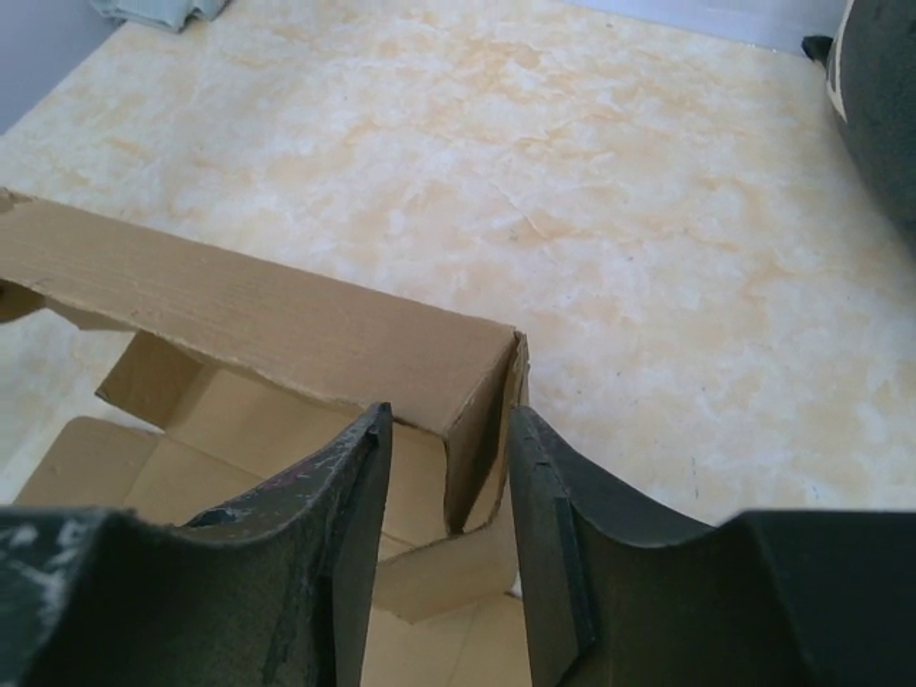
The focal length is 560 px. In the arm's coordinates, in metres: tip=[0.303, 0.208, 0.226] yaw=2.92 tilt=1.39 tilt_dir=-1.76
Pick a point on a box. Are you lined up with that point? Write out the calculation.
Box: at (252, 358)
Where the gripper would land if lowered vertically: (450, 439)
Offset right in the image ≈ -0.065 m
Offset up in the image ≈ 0.029 m
Image right, in the arm's axes = (cos(yaw), sin(yaw)) = (cos(2.92), sin(2.92)) = (-0.976, 0.220)
Image up, in the arm's axes = (-sin(yaw), cos(yaw)) = (-0.220, -0.976)
Move = offset right × image right + offset up × image up = -0.065 × (-0.976, 0.220) + 0.029 × (-0.220, -0.976) = (0.057, -0.043) m
New position = tip + move = (0.303, 0.208) + (0.057, -0.043) = (0.360, 0.165) m
Distance to move = √(0.057² + (-0.043)²) = 0.071 m
Lined up (within 0.02 m)? 0.071 ≥ 0.02, so no
